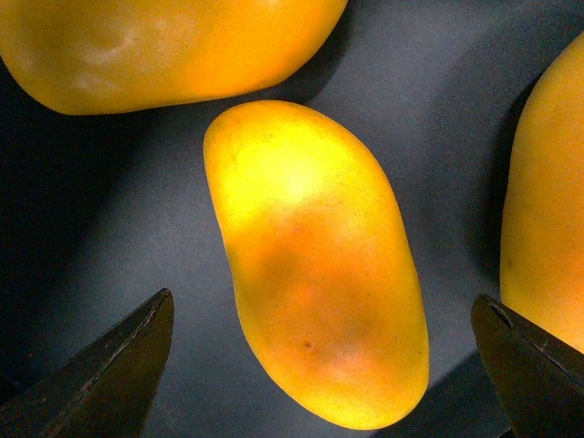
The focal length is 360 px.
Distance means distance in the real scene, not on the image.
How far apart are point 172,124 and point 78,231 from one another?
71mm

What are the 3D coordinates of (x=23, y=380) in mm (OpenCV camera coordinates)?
(-147, 86, 197)

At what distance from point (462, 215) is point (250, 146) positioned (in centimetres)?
9.6

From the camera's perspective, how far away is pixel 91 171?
16.5 cm

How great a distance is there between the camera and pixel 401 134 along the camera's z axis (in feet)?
0.481

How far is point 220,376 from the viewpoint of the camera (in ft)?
0.605

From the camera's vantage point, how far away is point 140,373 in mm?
81

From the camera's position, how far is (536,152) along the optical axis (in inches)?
4.40

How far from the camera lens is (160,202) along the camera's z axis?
0.165m

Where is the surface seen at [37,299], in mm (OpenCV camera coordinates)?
(-130, 39, 184)

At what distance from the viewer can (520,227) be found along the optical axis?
11.8cm

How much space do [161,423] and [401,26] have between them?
22.4 cm

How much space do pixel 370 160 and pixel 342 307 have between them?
45mm

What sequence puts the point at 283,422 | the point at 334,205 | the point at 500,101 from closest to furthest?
the point at 334,205 → the point at 500,101 → the point at 283,422

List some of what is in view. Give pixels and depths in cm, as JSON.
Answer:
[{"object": "orange blush", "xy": [315, 260], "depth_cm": 10.4}]

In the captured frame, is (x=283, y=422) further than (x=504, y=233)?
Yes

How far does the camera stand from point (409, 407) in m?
0.118
